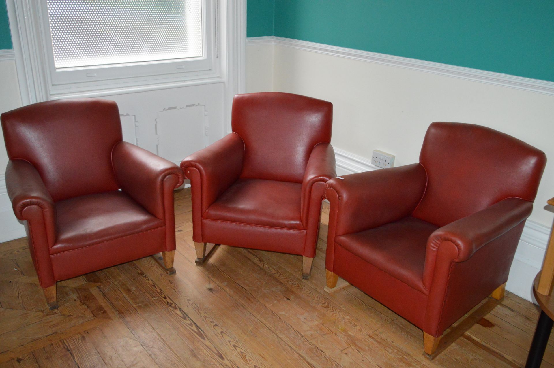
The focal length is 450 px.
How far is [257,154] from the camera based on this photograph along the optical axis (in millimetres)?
2873

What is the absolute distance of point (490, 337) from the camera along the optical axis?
2184mm

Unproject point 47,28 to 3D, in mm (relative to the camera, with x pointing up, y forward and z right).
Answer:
(951, 2768, -1406)

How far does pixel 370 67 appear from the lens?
3.06 metres

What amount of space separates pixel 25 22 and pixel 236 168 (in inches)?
57.5

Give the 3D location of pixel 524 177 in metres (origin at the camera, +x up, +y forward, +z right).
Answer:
(0.03, 2.12, 1.16)

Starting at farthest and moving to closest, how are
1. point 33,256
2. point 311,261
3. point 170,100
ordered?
point 170,100 → point 311,261 → point 33,256

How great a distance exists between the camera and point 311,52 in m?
3.47

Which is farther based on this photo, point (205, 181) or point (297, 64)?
point (297, 64)

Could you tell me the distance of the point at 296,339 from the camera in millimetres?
2113

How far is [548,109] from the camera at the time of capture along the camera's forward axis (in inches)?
88.4

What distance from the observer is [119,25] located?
3.09 metres

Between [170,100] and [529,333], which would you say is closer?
[529,333]

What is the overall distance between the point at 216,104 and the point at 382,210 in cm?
185

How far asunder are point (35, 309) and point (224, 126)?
2.00m

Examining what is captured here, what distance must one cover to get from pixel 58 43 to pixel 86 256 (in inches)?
58.5

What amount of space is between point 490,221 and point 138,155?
5.89ft

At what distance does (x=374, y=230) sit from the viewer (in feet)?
7.51

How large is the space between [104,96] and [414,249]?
224 cm

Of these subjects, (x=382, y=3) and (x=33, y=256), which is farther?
(x=382, y=3)

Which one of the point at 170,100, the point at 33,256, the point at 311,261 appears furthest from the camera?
the point at 170,100

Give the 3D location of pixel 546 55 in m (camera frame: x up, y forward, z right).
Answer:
(0.62, 2.19, 1.31)

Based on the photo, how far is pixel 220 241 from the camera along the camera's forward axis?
99.4 inches
